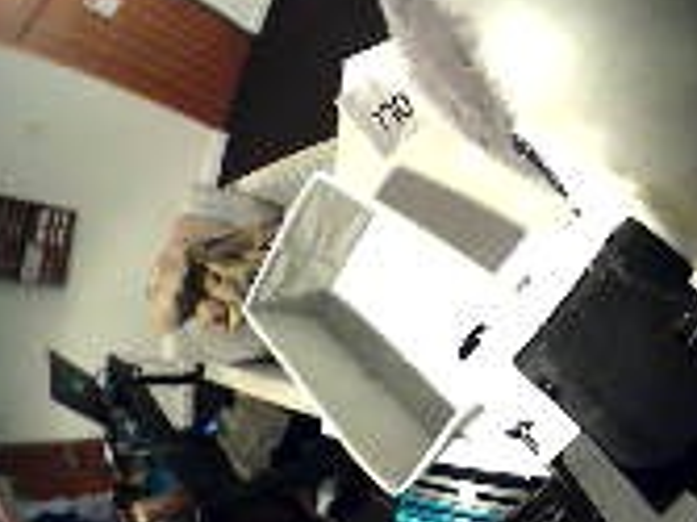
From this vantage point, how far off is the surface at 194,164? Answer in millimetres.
Approx. 2677 millimetres
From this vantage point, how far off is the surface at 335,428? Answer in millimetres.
Approx. 323 millimetres
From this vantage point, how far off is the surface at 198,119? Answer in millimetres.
Approx. 2682 millimetres
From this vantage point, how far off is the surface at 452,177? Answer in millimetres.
Approx. 476 millimetres
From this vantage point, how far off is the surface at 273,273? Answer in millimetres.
Approx. 465 millimetres
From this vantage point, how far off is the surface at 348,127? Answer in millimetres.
Approx. 644 millimetres
